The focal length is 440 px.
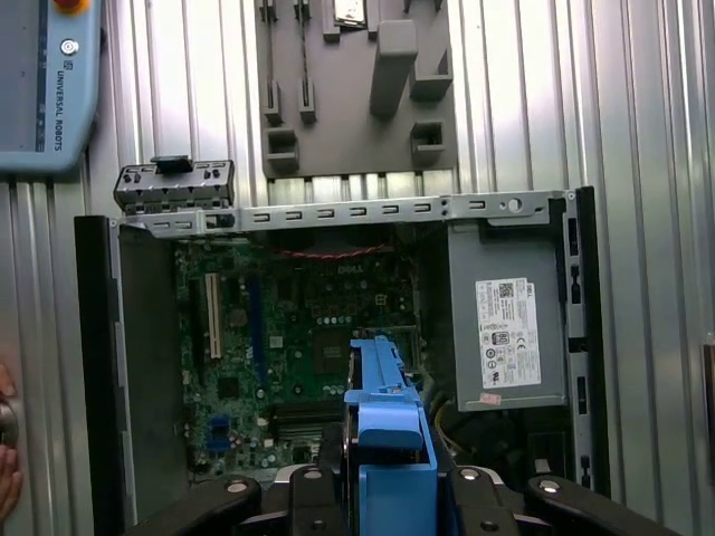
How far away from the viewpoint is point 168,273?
435 millimetres

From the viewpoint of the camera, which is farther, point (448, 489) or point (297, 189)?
point (297, 189)

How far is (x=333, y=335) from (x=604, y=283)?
30.2cm

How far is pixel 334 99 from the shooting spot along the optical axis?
0.467 meters

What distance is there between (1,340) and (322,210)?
41.4 centimetres

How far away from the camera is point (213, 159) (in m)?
0.475

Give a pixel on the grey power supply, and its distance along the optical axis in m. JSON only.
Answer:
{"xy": [503, 335], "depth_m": 0.318}

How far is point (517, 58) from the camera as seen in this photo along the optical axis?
480 mm

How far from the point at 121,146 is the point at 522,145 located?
0.435 metres

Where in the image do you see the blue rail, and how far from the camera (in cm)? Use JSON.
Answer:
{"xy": [385, 413], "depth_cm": 12.4}

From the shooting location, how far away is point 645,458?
1.577ft

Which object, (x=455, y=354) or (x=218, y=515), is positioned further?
(x=455, y=354)

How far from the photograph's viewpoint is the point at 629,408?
48.1cm

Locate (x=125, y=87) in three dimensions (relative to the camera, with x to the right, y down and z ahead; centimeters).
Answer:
(-25.1, -20.2, 47.4)

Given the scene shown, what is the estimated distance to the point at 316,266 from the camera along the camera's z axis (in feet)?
1.497

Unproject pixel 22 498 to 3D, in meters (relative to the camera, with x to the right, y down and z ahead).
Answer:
(-0.361, 0.242, 0.472)

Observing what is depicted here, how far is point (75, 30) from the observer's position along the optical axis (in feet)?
1.434

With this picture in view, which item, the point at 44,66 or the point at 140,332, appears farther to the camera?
the point at 44,66

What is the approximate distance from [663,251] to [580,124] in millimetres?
167
